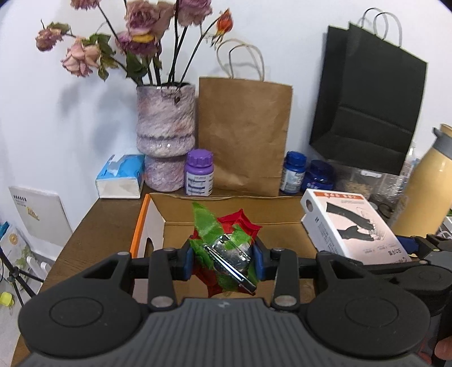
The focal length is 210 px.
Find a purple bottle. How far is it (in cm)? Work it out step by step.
Pixel: (198, 174)
Opposite edges: (185, 171), (213, 173)
Span in the image = sqrt((213 - 185)^2 + (173 - 171)^2) = 28 px
True span ≈ 6.1 cm
Depth = focal length * true span / span in the image = 210 * 6.1 / 28 = 45.8 cm
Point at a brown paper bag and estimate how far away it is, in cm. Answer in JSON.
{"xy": [244, 133], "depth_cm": 44.6}
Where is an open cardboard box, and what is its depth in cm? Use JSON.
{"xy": [175, 217], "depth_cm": 38.5}
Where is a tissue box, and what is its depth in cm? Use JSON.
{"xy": [120, 178], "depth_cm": 41.6}
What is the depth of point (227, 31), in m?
0.226
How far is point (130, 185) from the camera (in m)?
0.430
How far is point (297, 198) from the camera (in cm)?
39.8
